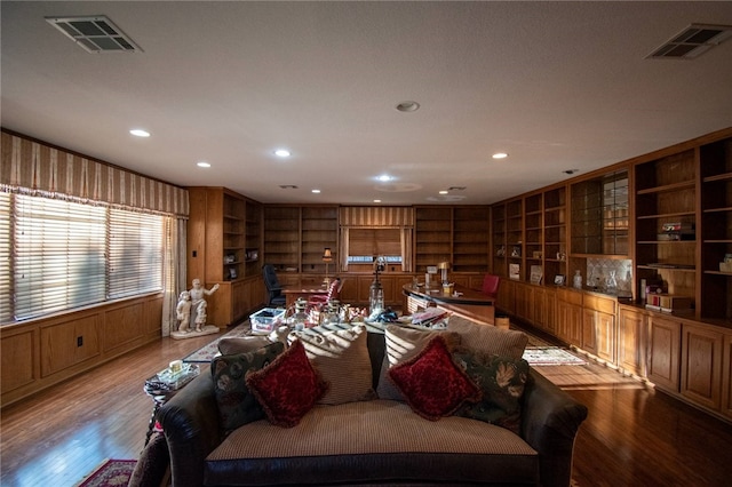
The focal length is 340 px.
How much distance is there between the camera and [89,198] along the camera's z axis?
154 inches

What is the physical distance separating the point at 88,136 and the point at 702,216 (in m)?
5.95

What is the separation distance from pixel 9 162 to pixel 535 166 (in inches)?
216

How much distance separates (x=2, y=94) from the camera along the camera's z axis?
89.3 inches

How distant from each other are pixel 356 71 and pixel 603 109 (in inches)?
73.9

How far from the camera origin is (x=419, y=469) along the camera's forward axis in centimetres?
175

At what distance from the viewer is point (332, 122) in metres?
2.75

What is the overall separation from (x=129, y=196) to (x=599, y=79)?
5.28 meters

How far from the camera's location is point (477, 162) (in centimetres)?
410

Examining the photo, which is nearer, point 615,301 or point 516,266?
point 615,301

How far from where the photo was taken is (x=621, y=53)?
1.76 m

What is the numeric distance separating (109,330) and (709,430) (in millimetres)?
6347

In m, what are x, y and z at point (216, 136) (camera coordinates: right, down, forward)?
(-1.40, -1.00, 3.14)

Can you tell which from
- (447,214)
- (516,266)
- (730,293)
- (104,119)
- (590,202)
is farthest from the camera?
(447,214)

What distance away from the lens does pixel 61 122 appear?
2.80m

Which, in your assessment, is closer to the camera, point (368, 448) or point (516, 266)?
point (368, 448)

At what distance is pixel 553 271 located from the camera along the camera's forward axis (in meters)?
5.98

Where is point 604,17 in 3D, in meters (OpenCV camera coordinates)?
(1.06, -1.00, 1.49)

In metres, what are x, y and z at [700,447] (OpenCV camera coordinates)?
(2.50, 1.53, 2.51)

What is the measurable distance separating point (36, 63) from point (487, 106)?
279 centimetres

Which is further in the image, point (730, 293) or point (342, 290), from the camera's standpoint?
point (342, 290)

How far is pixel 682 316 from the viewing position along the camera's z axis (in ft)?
11.0

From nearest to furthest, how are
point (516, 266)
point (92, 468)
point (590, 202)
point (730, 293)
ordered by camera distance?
1. point (92, 468)
2. point (730, 293)
3. point (590, 202)
4. point (516, 266)
